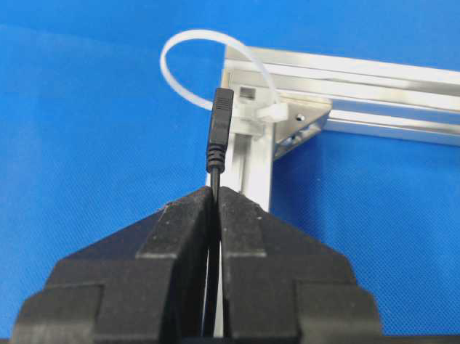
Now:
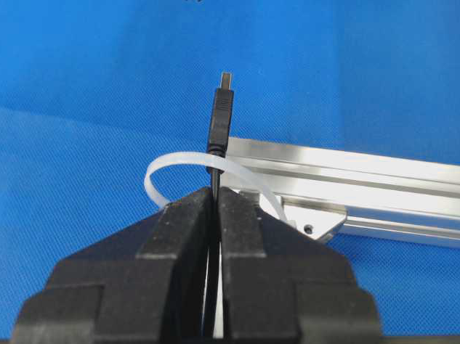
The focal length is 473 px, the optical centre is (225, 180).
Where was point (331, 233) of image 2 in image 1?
[316, 125]
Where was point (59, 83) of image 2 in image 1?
[82, 11]
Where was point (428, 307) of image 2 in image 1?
[400, 188]
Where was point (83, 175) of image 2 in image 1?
[105, 84]
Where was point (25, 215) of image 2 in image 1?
[56, 115]
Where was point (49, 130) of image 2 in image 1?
[75, 48]
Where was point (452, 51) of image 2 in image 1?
out of view
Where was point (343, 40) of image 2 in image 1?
out of view
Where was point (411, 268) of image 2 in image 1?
[387, 158]
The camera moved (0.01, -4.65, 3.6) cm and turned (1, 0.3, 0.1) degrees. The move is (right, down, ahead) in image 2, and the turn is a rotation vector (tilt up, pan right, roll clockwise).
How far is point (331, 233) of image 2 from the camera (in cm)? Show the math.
In image 1: (316, 125)
Lens distortion: small
Without the rotation = (316, 125) rotated by (-1, -0.3, -0.1) degrees = (313, 133)
Parallax in y = 133 − 233 = -100 px
Pixels from centre = 133 − 180 = -47 px
Depth = (focal length × move down − pixels from centre × move ahead) / parallax = (473 × (-4.65) − (-47) × 3.6) / (-100) = (-2199.45 − (-169.2)) / (-100) = -2030.25 / (-100) = 20.3 cm
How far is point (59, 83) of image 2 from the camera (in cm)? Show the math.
In image 1: (82, 11)
Lens distortion: small
Without the rotation = (82, 11) rotated by (-1, -0.3, -0.1) degrees = (80, 20)
Parallax in y = 20 − 83 = -63 px
Pixels from centre = 20 − 180 = -160 px
Depth = (focal length × move down − pixels from centre × move ahead) / parallax = (473 × (-4.65) − (-160) × 3.6) / (-63) = (-2199.45 − (-576)) / (-63) = -1623.45 / (-63) = 25.8 cm
